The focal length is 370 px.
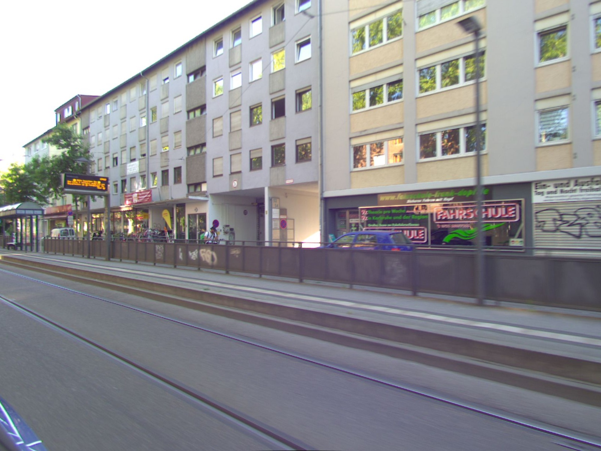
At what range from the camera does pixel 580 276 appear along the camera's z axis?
210 inches

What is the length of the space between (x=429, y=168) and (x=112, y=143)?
33761mm

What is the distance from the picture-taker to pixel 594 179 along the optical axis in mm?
12332

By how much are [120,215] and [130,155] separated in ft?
19.1

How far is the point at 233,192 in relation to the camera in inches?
982

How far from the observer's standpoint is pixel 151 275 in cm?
1038

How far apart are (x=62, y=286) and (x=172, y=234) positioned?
19654 mm

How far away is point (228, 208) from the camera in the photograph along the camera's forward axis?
2819cm

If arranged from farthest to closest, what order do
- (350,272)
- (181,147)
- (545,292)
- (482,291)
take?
(181,147) > (350,272) > (482,291) > (545,292)

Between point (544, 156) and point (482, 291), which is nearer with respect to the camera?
point (482, 291)

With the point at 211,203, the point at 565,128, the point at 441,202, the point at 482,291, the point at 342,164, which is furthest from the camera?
the point at 211,203

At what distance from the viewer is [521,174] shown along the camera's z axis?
13.6m

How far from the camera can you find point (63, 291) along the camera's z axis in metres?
9.95

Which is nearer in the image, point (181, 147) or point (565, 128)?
point (565, 128)

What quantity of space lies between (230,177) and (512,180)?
1690 centimetres

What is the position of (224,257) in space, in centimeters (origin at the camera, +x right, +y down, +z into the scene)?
(-219, 89, 1084)

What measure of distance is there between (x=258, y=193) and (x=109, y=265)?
12934 millimetres

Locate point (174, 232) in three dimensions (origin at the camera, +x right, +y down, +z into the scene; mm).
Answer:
(-10051, 538, 29910)

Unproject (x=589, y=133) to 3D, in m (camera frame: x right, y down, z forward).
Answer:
(9.51, -2.94, 12.33)

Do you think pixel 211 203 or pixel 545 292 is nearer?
pixel 545 292

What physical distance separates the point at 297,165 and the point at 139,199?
54.2 ft

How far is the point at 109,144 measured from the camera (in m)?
38.6

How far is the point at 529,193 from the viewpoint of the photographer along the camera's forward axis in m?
13.6
